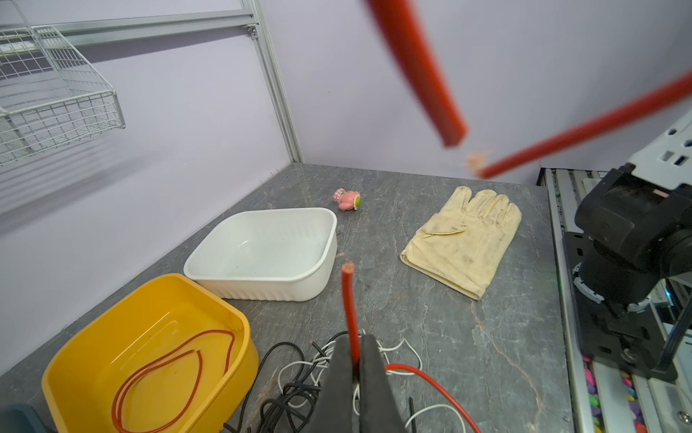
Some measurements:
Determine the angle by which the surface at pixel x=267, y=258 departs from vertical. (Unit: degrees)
88
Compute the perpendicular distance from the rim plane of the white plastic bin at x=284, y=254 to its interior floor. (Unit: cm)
6.3
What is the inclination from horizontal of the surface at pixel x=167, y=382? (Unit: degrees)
1
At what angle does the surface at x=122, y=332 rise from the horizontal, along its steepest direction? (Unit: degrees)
79
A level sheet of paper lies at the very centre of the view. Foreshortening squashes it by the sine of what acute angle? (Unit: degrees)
35
